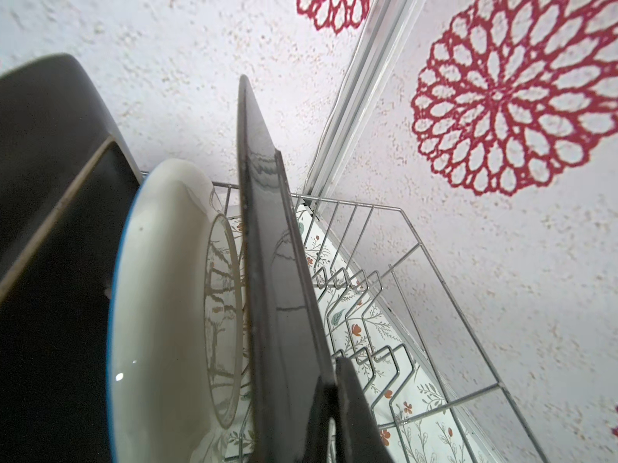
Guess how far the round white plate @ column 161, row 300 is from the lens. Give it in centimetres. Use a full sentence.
The range from the camera to the round white plate @ column 161, row 300 is 10.9 centimetres.
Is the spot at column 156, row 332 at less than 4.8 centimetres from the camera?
No.
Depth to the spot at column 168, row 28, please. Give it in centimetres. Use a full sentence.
In this image, the depth of the spot at column 168, row 28 is roughly 24.7 centimetres.
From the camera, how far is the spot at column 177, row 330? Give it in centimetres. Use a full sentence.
The spot at column 177, row 330 sits 11.3 centimetres from the camera.
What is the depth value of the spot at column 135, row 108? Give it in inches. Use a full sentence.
From where the picture was taken, the spot at column 135, row 108 is about 10.9 inches away.
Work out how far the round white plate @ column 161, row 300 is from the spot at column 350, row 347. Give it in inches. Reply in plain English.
Straight-line distance, the round white plate @ column 161, row 300 to the spot at column 350, row 347: 10.5 inches.
